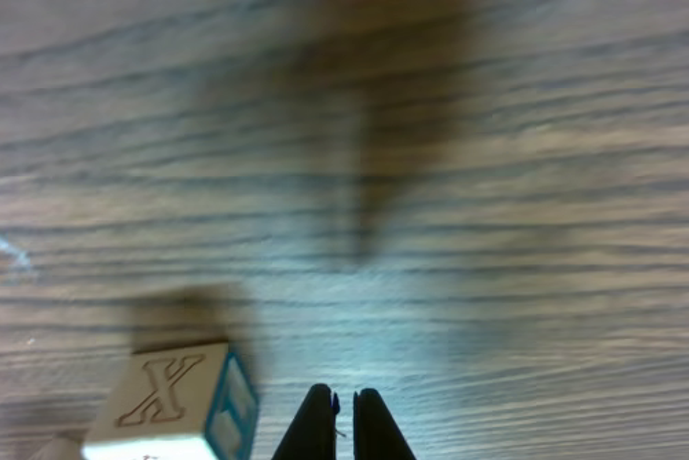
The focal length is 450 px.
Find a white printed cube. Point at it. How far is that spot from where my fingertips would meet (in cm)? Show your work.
Where the fingertips would meet: at (355, 410), depth ≈ 9.5 cm
White printed cube: at (169, 440), depth ≈ 10.4 cm
Forward = object depth − fingertip depth = 10.4 − 9.5 = 0.9 cm
Right of the fingertips ≈ -4.4 cm
Down from the fingertips ≈ 1.1 cm
Total distance = √(forward² + right² + down²) = √(0.9² + (-4.4)² + 1.1²) = 4.6 cm
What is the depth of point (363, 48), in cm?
8.4
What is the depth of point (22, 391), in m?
0.138
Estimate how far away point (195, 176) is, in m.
0.098
